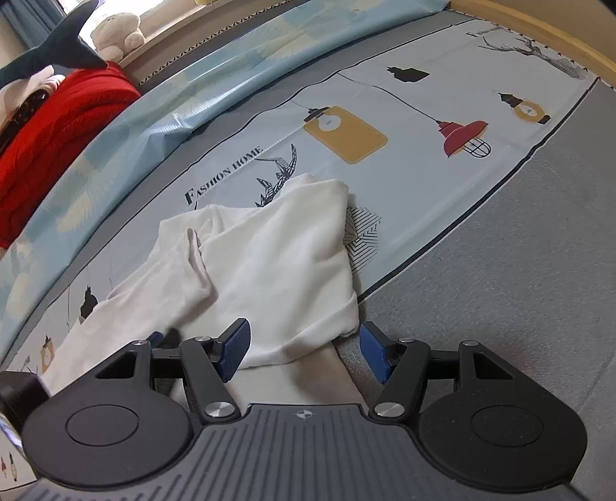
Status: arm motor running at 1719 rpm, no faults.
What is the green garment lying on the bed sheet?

The garment on the sheet is white, not green, and it looks like a shirt.

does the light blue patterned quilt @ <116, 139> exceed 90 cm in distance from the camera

No.

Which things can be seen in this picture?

White garment, printed sheet, blue patterned fabric, red padded item, plush toys, black gripper

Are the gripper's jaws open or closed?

The gripper's jaws are open.

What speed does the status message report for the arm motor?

The arm motor is reported at 1719 rpm.

